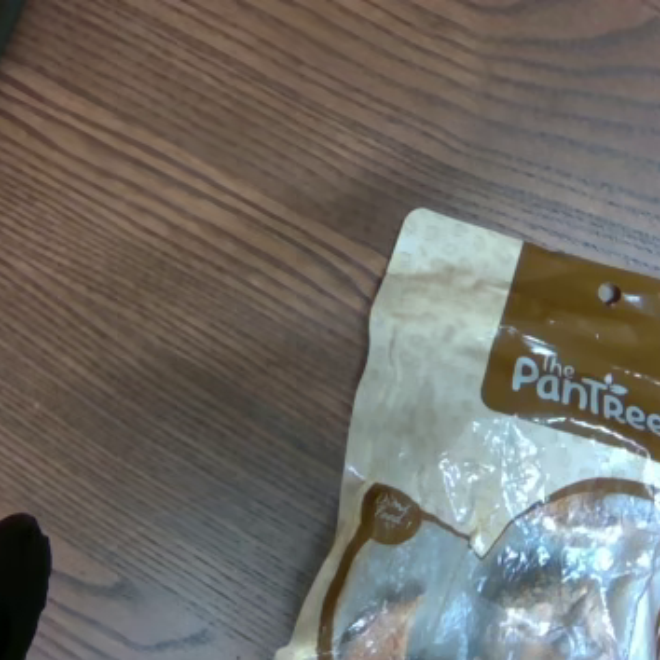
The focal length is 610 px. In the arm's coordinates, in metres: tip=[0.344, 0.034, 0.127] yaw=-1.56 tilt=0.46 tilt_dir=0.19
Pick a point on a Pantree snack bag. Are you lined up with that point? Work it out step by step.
Pantree snack bag: pixel (586, 409)
Going straight down, the gripper lands at: (384, 430)
Error right in the picture ≈ 0.066 m
Error up in the picture ≈ 0.011 m
Picture right, in the arm's axes = (cos(yaw), sin(yaw)) = (cos(-1.56), sin(-1.56)) = (0.011, -1.000)
Picture up, in the arm's axes = (-sin(yaw), cos(yaw)) = (1.000, 0.011)
Move = error right × picture right + error up × picture up = 0.066 × (0.011, -1.000) + 0.011 × (1.000, 0.011) = (0.012, -0.066) m
New position = tip + move = (0.344, 0.034) + (0.012, -0.066) = (0.356, -0.032) m
Length of the move = √(0.012² + (-0.066)²) = 0.067 m
Lined up (within 0.02 m)? 0.067 ≥ 0.02, so no
